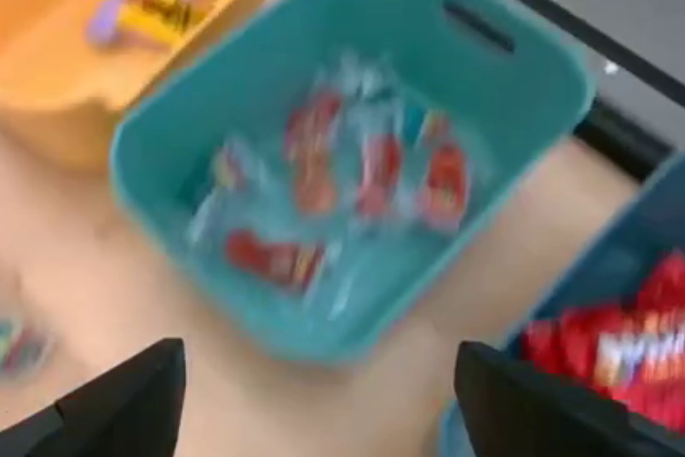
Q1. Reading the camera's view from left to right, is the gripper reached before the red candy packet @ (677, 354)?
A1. Yes

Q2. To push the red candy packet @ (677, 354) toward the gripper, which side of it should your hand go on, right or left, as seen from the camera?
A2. Right

